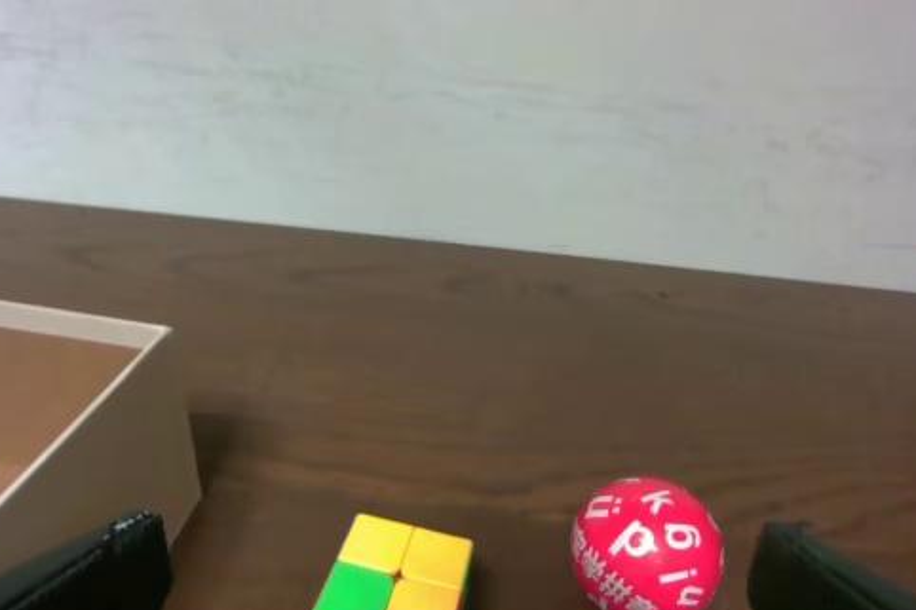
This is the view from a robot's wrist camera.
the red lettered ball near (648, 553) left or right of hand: right
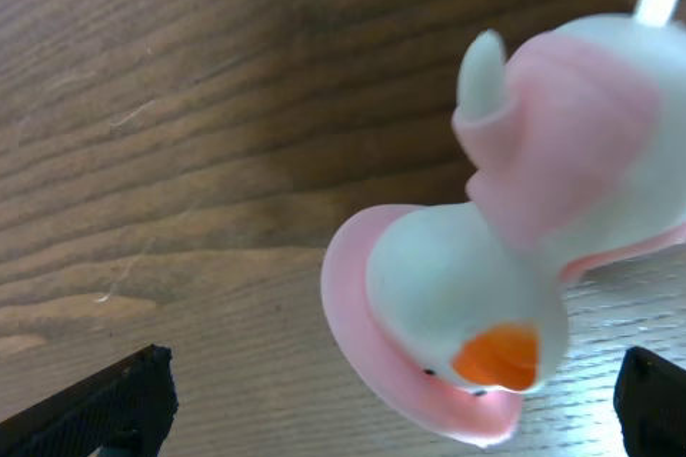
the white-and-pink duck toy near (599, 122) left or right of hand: right
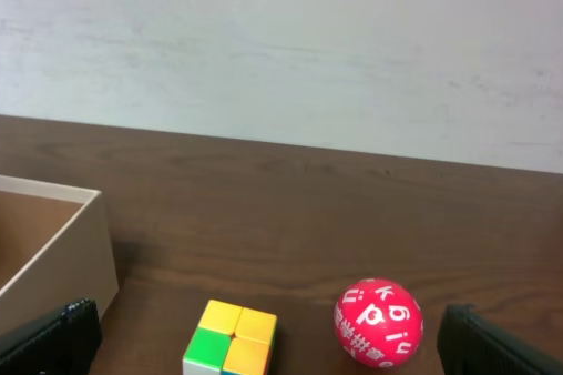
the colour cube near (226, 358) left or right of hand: left
